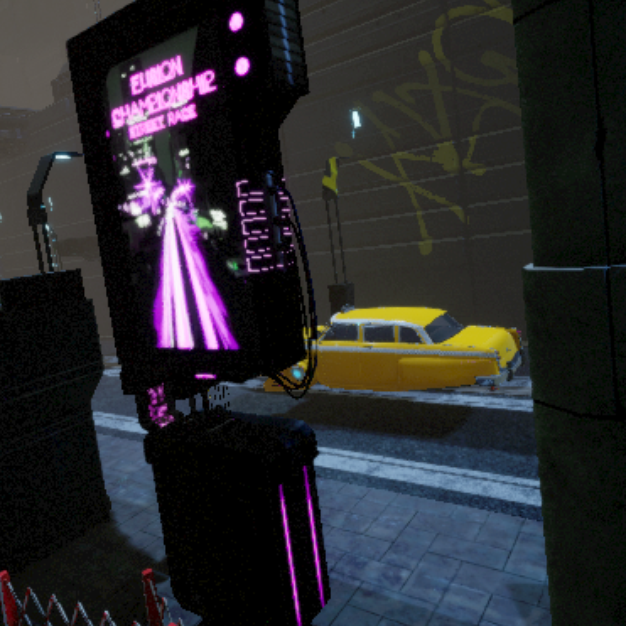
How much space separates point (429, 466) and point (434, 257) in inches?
368

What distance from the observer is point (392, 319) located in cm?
1047

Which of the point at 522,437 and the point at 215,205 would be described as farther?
the point at 522,437

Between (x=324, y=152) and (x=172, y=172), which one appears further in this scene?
(x=324, y=152)

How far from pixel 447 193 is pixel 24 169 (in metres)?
22.9

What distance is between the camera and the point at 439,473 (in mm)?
8732

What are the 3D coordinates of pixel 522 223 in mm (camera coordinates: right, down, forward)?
(5650, -2505, 15745)

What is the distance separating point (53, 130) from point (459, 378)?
80.6 feet

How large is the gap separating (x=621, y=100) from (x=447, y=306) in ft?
50.6

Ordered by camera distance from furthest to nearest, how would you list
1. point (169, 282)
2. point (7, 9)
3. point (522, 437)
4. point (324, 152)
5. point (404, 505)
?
point (7, 9) > point (324, 152) > point (522, 437) > point (404, 505) > point (169, 282)

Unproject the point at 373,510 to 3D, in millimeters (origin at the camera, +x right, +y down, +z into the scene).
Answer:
(789, 2726, 7788)

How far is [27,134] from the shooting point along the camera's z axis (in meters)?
26.5

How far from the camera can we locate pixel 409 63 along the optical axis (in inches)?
643

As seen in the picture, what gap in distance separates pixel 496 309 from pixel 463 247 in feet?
6.82

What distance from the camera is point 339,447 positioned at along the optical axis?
10.00 m

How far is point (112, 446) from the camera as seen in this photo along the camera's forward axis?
36.4ft

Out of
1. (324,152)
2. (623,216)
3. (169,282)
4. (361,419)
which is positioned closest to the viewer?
(623,216)

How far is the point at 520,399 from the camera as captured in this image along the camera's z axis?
11738 millimetres

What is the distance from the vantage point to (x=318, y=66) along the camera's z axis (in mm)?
17825

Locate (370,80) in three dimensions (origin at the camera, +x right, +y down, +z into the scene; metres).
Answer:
(1.71, -7.33, 17.07)

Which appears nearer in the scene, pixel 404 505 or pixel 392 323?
pixel 404 505

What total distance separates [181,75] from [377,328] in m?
8.46

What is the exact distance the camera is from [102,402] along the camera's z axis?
1448cm
